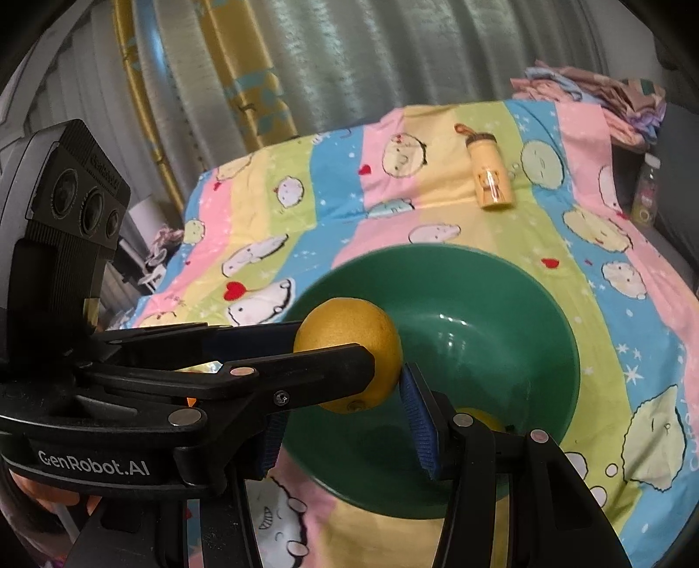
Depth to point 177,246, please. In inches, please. 31.9 inches
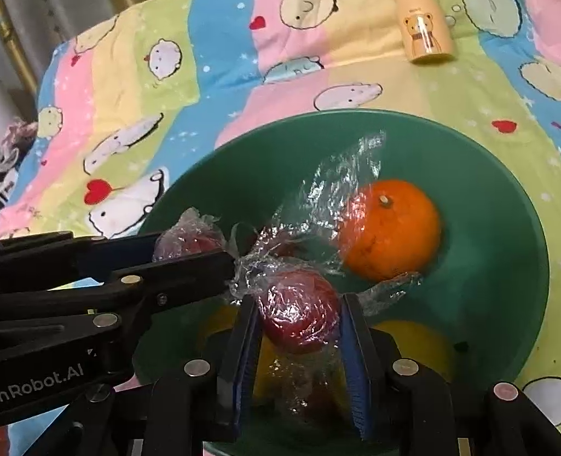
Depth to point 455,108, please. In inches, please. 12.1 inches
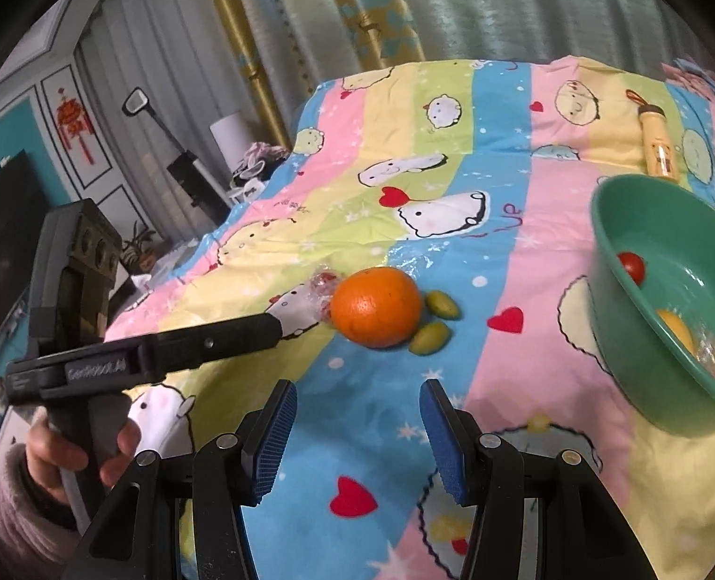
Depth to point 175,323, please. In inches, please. 12.7 inches
